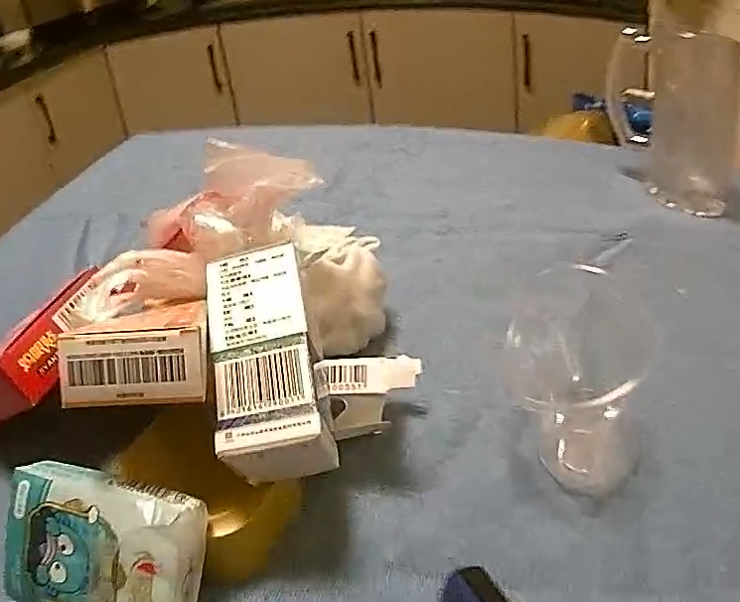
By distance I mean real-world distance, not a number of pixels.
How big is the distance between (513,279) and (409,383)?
17.4cm

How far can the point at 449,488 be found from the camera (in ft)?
0.79

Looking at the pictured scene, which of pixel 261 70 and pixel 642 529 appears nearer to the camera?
pixel 642 529

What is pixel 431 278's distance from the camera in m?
0.38

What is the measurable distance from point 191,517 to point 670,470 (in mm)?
209

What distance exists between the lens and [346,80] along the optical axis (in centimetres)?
149.2

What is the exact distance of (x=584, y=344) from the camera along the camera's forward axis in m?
0.32

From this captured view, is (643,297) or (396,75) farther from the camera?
(396,75)

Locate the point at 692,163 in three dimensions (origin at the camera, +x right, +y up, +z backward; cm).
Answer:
(28.6, 12.6, -46.7)

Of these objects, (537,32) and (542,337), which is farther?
(537,32)

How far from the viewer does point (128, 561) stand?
0.17 metres

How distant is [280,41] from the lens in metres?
1.46

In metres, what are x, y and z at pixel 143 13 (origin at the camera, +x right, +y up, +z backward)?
(-0.589, 0.856, -1.536)

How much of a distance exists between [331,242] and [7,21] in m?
2.02

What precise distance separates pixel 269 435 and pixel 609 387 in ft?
0.63

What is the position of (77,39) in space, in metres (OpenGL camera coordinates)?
(-0.731, 0.745, -1.410)

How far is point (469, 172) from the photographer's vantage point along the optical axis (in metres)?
0.52

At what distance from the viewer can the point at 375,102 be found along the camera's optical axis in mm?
1517

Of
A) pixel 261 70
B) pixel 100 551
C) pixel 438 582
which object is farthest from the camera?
pixel 261 70

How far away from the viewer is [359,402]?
236 mm

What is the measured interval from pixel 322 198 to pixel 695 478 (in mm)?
342

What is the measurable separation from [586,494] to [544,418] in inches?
1.78

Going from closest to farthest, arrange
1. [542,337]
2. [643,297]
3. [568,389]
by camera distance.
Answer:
[568,389] < [542,337] < [643,297]
